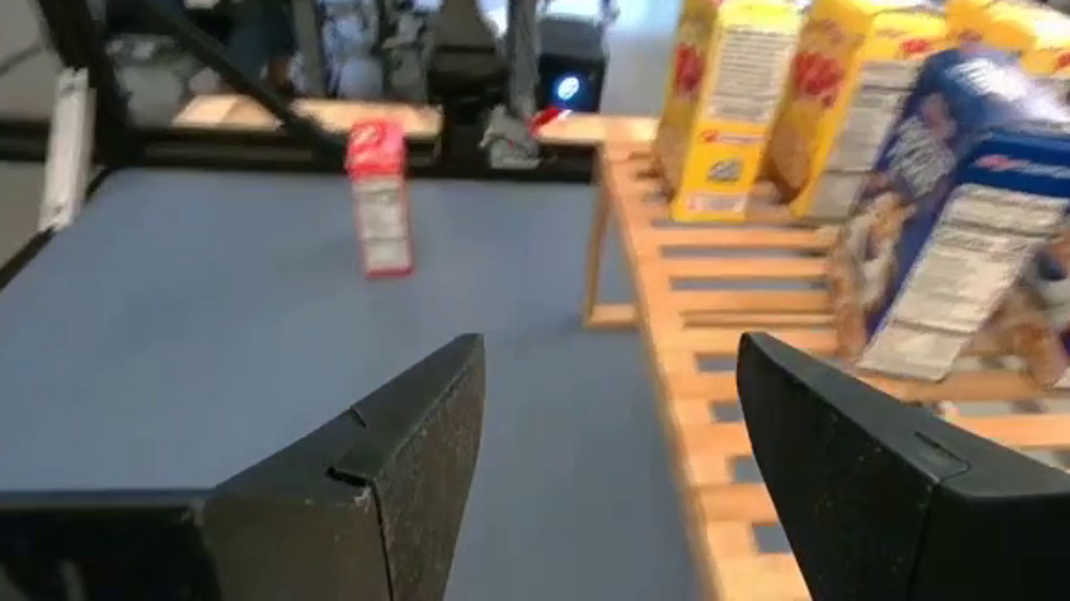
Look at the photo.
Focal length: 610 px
If the wrist turned the camera away from the yellow cereal box at (x=735, y=30), would it be turning left or right? Left.
If you stood in front of the camera facing into its lens, which hand would be on the side of the blue cereal box at (x=985, y=164): right or left? Left.
To centre the blue cereal box at (x=985, y=164) in view, should the wrist camera pan left or right? Right.
